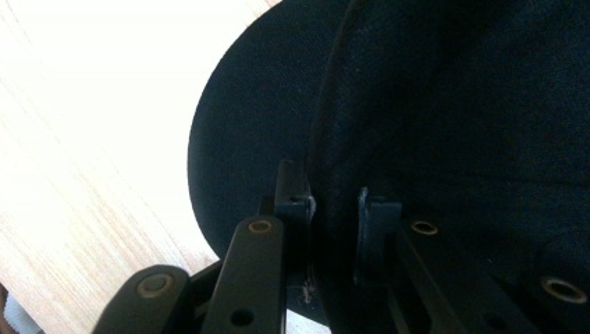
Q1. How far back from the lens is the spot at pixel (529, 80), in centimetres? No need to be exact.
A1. around 10 centimetres

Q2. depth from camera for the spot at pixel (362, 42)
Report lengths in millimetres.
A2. around 83 millimetres

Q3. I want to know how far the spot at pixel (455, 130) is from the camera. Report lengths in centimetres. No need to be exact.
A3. around 12 centimetres

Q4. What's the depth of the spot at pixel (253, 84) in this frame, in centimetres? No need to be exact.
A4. around 13 centimetres

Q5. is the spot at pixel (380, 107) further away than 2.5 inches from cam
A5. yep

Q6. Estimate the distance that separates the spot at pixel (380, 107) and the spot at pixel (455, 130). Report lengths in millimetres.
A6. around 44 millimetres

